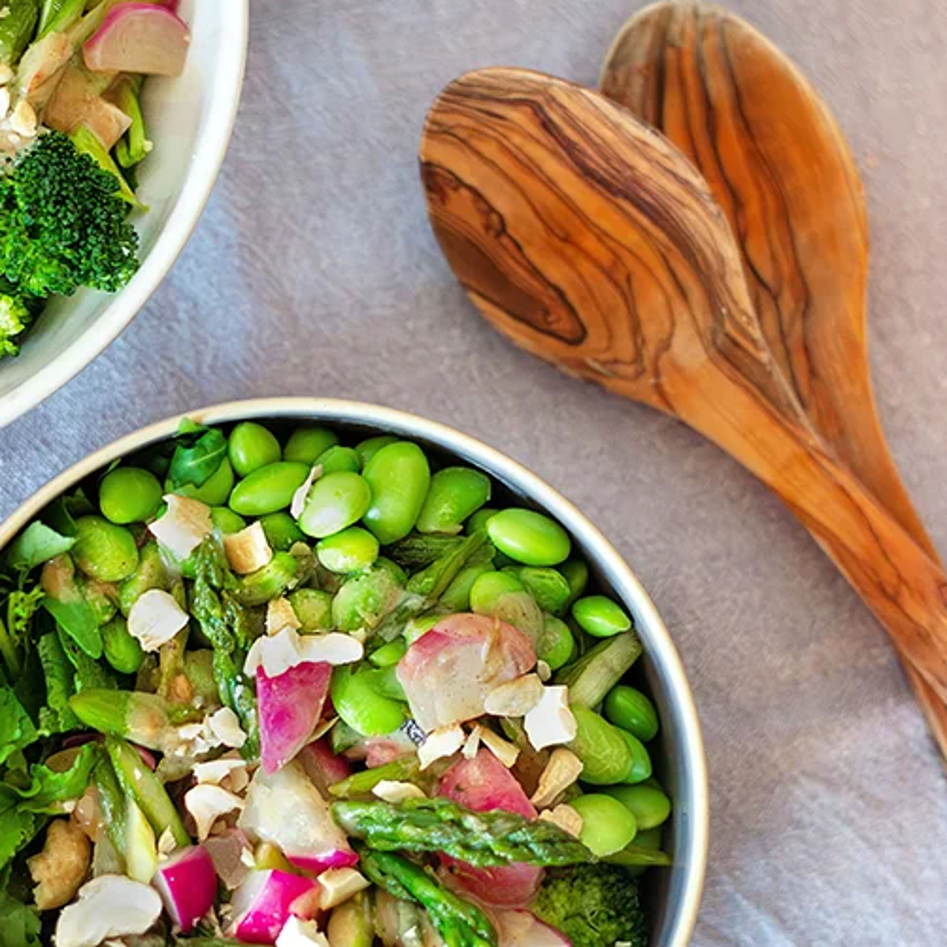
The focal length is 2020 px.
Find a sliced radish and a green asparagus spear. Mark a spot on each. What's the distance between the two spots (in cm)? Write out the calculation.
Sliced radish: pixel (461, 666), depth ≈ 42.3 cm
Green asparagus spear: pixel (459, 832), depth ≈ 41.6 cm
Offset in the image plane ≈ 3.3 cm
Depth offset = 42.3 − 41.6 = 0.7 cm
Straight-line distance = √(offset in the image plane² + depth offset²) = √(3.3² + 0.7²) = 3.4 cm
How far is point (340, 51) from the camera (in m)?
0.49
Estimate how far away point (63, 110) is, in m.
0.43
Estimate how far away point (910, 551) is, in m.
0.48
